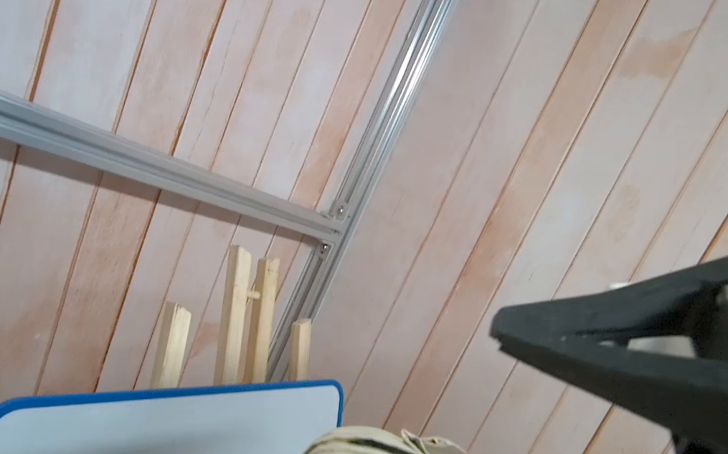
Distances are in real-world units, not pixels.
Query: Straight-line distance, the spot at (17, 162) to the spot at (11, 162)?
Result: about 0.005 m
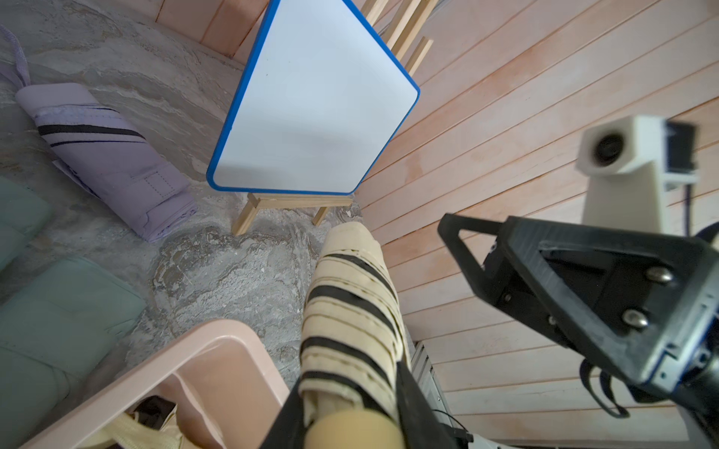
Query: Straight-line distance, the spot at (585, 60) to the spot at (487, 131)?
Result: about 0.197 m
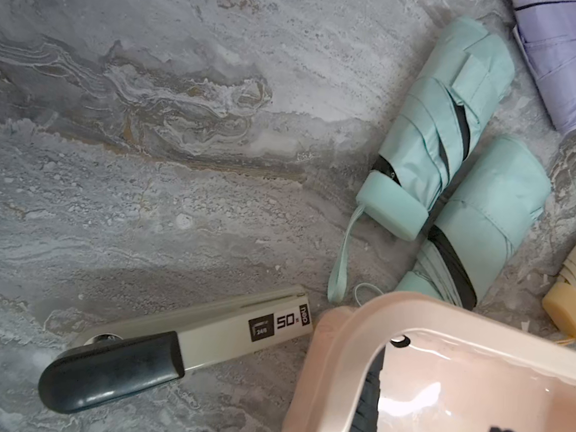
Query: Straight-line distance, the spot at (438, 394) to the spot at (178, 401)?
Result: about 0.200 m
